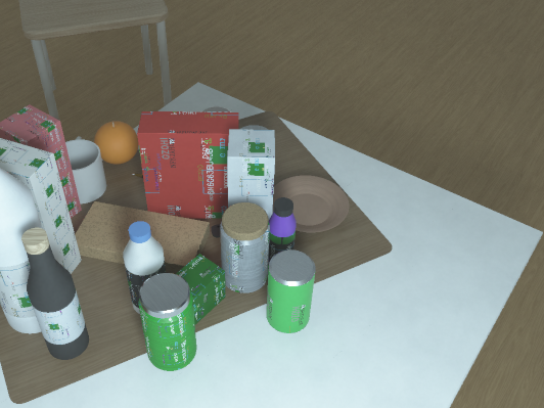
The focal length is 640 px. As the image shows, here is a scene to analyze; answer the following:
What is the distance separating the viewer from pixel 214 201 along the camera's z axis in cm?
110.4

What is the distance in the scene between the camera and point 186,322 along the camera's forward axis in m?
0.851

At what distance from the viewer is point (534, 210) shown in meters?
2.062

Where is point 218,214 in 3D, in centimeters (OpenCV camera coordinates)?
(-9.4, 1.8, 112.5)

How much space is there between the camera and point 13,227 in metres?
0.803

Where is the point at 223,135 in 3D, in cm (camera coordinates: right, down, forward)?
(-7.6, -10.7, 100.2)

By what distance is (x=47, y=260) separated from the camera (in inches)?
31.41

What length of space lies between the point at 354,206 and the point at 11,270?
1.957 feet

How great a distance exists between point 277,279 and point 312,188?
1.078 feet

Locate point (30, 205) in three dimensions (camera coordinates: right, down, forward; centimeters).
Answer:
(-31.1, 0.1, 81.7)

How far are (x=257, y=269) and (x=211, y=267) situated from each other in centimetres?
7.0

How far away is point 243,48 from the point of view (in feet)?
8.838

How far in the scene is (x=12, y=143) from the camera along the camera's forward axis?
90.2 centimetres

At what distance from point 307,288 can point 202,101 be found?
619 mm

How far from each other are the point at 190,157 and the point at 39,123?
0.792ft

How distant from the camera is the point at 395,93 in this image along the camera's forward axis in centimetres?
249.3

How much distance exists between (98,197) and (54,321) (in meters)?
0.349

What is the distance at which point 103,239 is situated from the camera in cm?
105.3
